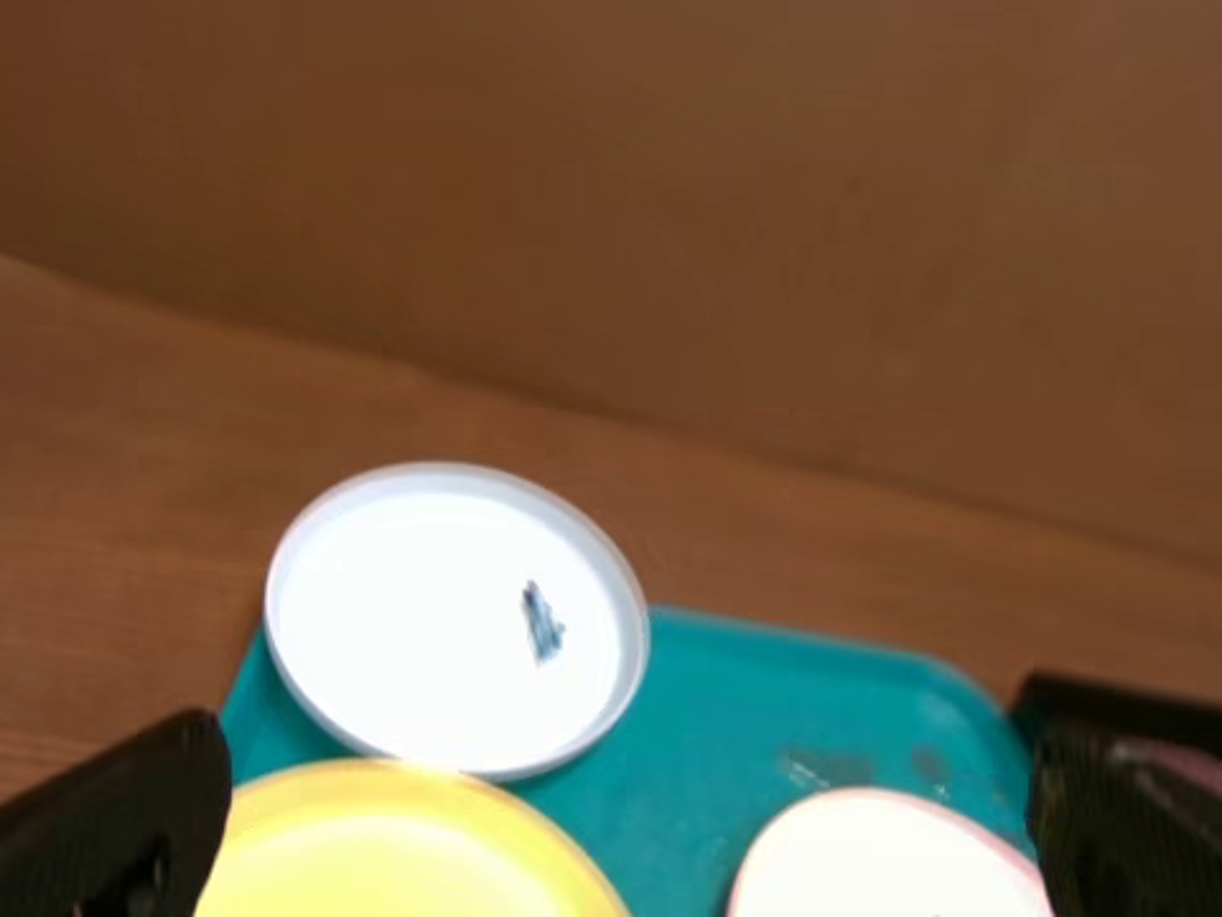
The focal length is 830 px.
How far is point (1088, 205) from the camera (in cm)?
59.3
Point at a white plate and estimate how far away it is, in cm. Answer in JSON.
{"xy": [882, 864], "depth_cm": 38.8}
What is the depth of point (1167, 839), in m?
0.072
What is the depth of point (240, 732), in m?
0.339
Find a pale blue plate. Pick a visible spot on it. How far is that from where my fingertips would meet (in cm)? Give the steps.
Where the fingertips would meet: at (624, 753), depth ≈ 9.5 cm
Pale blue plate: at (459, 617), depth ≈ 42.5 cm
Ahead = object depth − fingertip depth = 42.5 − 9.5 = 33.0 cm
Right of the fingertips ≈ -8.8 cm
Down from the fingertips ≈ 4.7 cm
Distance = √(ahead² + right² + down²) = √(33.0² + (-8.8)² + 4.7²) = 34.5 cm
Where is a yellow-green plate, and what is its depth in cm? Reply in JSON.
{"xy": [400, 854], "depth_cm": 31.8}
